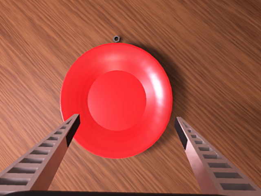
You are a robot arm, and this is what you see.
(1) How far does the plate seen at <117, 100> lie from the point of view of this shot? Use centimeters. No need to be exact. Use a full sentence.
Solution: In camera coordinates, the plate seen at <117, 100> has a depth of 24 centimeters.
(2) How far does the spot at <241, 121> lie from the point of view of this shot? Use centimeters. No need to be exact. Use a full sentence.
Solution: In camera coordinates, the spot at <241, 121> has a depth of 22 centimeters.
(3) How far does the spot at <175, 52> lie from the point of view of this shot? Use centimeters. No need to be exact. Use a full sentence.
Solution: In camera coordinates, the spot at <175, 52> has a depth of 23 centimeters.
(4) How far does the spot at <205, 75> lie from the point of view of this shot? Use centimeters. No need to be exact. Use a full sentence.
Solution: In camera coordinates, the spot at <205, 75> has a depth of 23 centimeters.
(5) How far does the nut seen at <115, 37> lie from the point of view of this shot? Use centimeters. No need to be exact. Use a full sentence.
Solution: In camera coordinates, the nut seen at <115, 37> has a depth of 25 centimeters.
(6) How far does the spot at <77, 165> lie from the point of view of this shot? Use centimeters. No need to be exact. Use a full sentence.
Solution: In camera coordinates, the spot at <77, 165> has a depth of 25 centimeters.
